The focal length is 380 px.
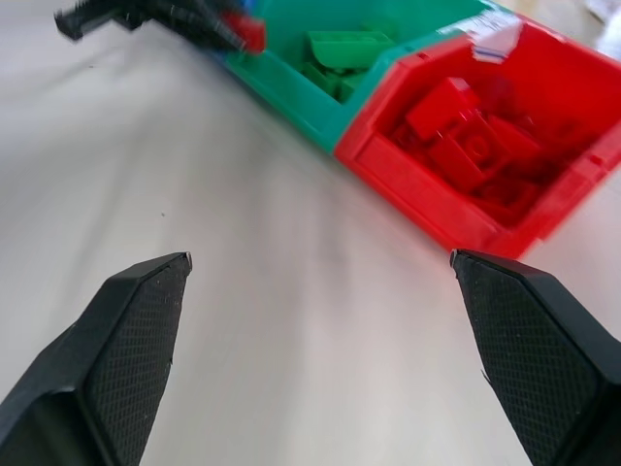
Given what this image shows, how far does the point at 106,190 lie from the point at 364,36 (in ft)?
0.711

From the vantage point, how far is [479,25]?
0.267 meters

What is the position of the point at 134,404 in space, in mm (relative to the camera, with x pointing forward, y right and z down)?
(67, -30, 31)

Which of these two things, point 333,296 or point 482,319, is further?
point 333,296

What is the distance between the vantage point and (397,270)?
8.97 inches

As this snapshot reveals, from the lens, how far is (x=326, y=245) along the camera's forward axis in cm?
23.5

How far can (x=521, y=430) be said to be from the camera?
0.071 m

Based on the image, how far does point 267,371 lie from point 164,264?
0.118 m

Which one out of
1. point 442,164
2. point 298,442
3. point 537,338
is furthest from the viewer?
point 442,164

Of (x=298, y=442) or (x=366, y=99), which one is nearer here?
(x=298, y=442)

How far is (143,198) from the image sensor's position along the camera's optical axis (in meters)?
0.244

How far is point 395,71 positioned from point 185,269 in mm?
181

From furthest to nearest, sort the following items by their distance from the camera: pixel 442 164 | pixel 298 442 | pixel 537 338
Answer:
1. pixel 442 164
2. pixel 298 442
3. pixel 537 338

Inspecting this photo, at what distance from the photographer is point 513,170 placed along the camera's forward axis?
23.4 cm

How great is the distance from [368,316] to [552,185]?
11.4 centimetres

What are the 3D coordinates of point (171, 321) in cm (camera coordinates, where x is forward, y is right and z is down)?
(8.7, -3.1, 2.1)

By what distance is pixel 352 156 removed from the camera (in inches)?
9.28

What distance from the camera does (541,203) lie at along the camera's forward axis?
188 millimetres

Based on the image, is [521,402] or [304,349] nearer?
[521,402]

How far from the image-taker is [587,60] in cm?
26.7

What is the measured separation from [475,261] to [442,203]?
13.5cm

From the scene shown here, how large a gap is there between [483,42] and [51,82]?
1.079ft

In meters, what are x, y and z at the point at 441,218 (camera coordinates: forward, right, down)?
(0.220, 0.078, -0.007)
